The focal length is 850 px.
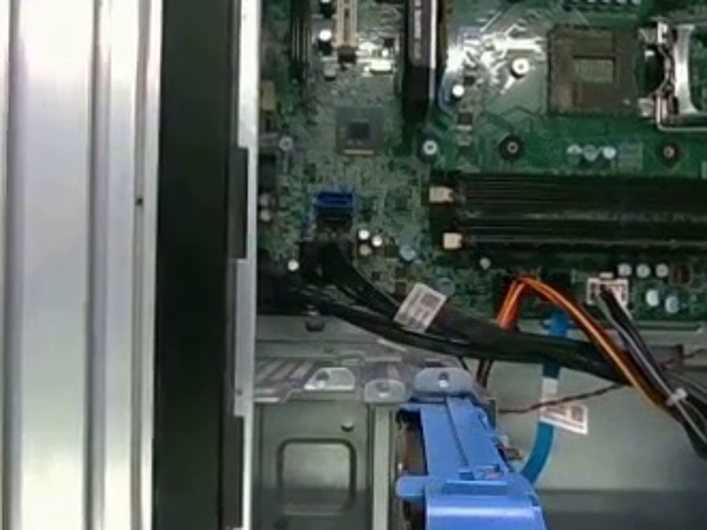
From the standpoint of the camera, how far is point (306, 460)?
1.330ft

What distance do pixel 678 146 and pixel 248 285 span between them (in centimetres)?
24.5

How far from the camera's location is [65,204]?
419 millimetres

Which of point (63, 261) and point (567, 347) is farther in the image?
point (63, 261)

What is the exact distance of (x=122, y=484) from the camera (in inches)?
16.28

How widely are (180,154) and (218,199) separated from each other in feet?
0.053

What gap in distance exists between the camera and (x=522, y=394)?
35.3 centimetres

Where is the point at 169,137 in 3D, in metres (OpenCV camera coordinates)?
(-0.051, -0.035, 0.240)

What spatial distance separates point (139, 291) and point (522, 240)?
0.184 m

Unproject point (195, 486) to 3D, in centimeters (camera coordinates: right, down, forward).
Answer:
(-4.3, 6.1, 23.7)

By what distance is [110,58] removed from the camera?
0.421 m

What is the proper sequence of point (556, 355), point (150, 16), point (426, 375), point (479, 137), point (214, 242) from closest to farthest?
point (214, 242) → point (426, 375) → point (556, 355) → point (479, 137) → point (150, 16)

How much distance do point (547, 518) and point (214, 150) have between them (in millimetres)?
266

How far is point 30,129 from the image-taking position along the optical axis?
421 mm

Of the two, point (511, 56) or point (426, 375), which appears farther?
point (511, 56)

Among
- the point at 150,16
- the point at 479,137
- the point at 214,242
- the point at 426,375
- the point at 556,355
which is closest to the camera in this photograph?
the point at 214,242

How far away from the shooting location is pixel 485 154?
0.397 meters

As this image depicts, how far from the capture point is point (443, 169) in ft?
1.252

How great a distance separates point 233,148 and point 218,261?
33 mm

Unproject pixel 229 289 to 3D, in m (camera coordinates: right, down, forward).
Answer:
(-0.034, 0.007, 0.242)

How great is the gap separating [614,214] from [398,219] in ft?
0.328

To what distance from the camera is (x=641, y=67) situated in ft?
1.300

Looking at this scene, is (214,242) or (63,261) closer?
(214,242)
